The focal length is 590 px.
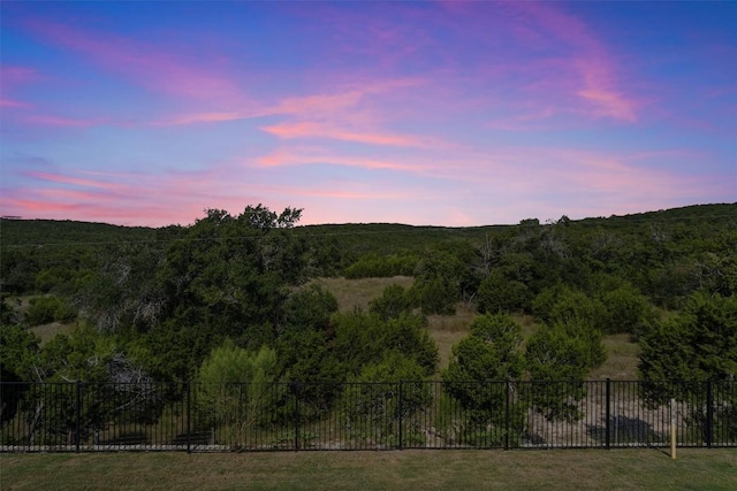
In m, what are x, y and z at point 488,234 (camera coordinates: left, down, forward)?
(-11.51, -1.10, 56.09)

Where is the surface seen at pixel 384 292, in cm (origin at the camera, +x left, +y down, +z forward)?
(-130, 395, 4903)

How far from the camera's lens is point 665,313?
42.6 m

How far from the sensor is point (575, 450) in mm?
12273

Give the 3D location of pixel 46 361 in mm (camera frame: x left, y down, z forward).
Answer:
(10779, 3895, 19641)

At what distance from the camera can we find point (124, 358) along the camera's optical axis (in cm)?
2100

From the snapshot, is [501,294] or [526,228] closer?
[501,294]

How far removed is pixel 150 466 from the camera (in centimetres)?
1123

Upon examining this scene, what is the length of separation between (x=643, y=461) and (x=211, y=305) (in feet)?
69.4

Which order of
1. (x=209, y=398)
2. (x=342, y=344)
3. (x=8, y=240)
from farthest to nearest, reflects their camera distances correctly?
1. (x=8, y=240)
2. (x=342, y=344)
3. (x=209, y=398)

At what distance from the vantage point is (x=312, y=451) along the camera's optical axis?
1225cm

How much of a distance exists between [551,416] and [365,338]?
1279 cm

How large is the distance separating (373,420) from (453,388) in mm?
2610

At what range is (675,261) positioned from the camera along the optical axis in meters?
49.1

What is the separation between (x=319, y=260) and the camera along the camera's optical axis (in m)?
33.4

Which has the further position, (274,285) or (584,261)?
(584,261)

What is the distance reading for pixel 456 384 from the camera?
1747 centimetres

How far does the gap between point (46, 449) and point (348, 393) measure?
329 inches

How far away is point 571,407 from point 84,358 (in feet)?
52.3

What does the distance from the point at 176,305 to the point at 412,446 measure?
797 inches

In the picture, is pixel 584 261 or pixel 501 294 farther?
pixel 584 261

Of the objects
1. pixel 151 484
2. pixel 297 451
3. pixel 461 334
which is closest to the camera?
pixel 151 484

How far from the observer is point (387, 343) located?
29.9m
